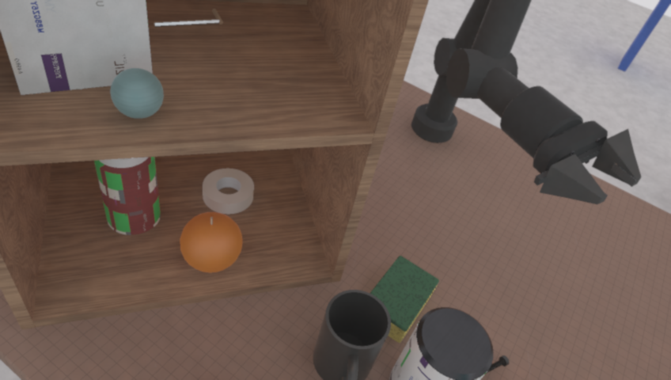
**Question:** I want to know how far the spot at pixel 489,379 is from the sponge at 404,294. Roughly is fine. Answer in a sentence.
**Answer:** In the real scene, the spot at pixel 489,379 and the sponge at 404,294 are separated by 0.13 m, point to point.

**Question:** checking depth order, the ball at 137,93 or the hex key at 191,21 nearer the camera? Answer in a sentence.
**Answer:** Of the ball at 137,93 and the hex key at 191,21, the shallower in depth is the ball.

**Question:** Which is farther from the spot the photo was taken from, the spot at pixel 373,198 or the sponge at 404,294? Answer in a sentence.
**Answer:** Ranking the spot at pixel 373,198 and the sponge at 404,294 by depth, the farther comes out as the spot at pixel 373,198.

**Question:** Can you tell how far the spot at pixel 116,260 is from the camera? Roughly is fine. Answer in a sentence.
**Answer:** The depth of the spot at pixel 116,260 is 0.57 m.

